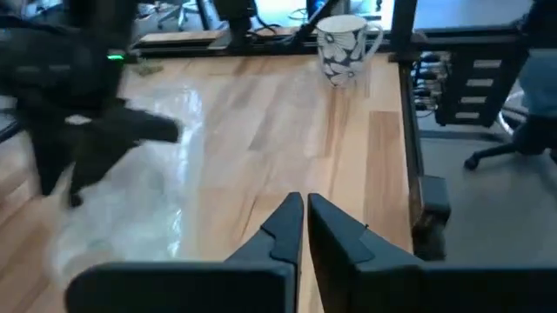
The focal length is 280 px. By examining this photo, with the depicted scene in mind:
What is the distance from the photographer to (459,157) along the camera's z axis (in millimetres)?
1402

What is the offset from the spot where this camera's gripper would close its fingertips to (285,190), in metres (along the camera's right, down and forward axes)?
(-0.003, 0.022, 0.259)

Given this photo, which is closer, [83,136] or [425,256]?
[83,136]

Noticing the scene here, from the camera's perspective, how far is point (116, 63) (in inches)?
9.25

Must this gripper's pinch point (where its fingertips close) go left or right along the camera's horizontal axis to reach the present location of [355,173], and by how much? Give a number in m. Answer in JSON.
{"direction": "right", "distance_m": 0.089}

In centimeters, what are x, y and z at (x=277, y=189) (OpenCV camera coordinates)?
(-0.5, 4.0, 37.3)

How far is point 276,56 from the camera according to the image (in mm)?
663

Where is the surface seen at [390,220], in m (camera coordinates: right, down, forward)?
(0.124, 0.069, 0.318)

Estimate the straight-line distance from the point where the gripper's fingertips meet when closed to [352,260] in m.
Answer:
0.050

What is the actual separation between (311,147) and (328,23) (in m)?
0.227

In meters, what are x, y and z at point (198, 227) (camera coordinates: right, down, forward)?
(-0.101, 0.084, 0.346)

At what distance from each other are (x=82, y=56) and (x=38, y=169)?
0.362 ft

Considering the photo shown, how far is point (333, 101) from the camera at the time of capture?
0.500 metres

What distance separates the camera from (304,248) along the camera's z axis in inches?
11.88

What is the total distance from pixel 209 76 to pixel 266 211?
1.345ft

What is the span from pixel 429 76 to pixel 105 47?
617 mm

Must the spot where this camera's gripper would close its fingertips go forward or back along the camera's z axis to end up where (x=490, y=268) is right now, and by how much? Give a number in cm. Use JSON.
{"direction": "back", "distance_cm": 7.4}

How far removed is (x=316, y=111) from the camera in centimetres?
48.4

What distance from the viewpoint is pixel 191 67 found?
0.685 m

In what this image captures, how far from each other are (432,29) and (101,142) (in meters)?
0.659

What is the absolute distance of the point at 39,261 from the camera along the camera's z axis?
341 mm

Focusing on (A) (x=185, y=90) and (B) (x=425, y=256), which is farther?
(A) (x=185, y=90)

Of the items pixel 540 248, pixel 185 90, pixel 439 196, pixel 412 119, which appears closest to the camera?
pixel 439 196

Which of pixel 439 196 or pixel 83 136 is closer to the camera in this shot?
pixel 83 136

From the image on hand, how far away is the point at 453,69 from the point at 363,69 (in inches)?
7.68

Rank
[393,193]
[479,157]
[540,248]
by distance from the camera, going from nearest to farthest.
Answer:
1. [393,193]
2. [540,248]
3. [479,157]

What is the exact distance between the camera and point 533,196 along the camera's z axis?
119.3 centimetres
